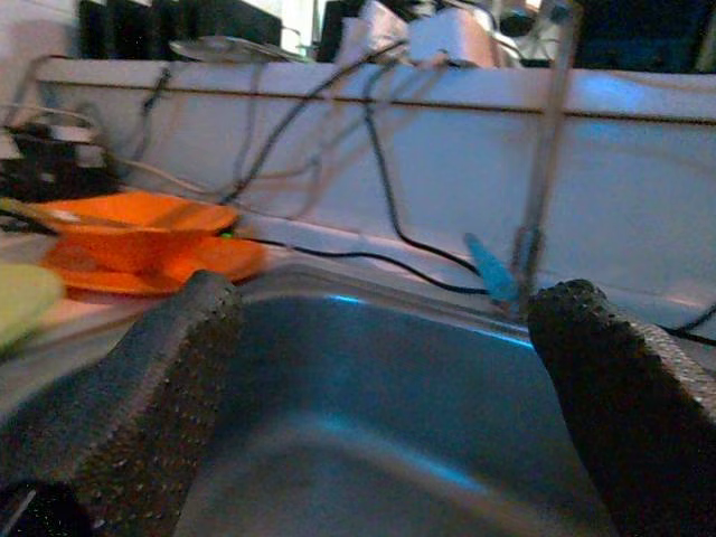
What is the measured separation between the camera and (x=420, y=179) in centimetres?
49.3

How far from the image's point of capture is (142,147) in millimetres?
713

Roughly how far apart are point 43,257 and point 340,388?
0.35 m

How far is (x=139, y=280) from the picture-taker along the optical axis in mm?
436

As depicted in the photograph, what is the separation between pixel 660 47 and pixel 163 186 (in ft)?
2.16

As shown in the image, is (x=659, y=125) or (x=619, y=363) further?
(x=659, y=125)

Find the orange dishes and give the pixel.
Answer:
[145, 241]

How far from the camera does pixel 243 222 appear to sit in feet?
2.04

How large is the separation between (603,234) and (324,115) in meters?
0.33

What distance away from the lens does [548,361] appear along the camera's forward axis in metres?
0.09

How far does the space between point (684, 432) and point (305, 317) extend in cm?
41.6

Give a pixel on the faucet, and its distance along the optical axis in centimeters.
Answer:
(543, 145), 39.2 centimeters

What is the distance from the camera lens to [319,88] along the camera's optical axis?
1.677ft

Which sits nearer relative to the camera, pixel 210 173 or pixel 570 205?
pixel 570 205

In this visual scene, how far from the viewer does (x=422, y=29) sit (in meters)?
0.44

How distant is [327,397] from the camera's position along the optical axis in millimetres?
482

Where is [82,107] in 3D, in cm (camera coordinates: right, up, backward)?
(-48.3, 27.2, -78.3)

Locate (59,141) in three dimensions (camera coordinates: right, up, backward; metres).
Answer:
(-0.456, 0.186, -0.683)

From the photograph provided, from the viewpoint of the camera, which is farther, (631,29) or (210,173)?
(210,173)
